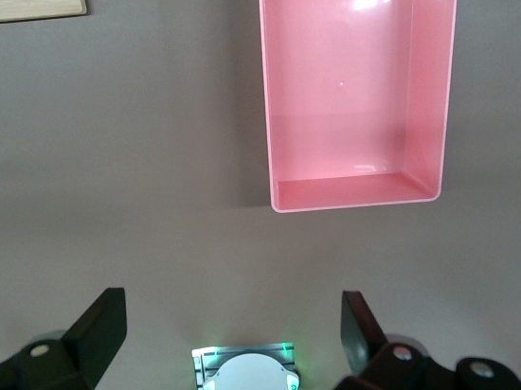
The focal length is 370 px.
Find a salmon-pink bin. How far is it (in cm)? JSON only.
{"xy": [443, 77], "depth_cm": 48.0}
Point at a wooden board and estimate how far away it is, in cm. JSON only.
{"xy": [21, 2], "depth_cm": 50.2}
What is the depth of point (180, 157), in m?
0.590
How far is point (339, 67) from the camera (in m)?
0.559
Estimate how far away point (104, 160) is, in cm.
58.5
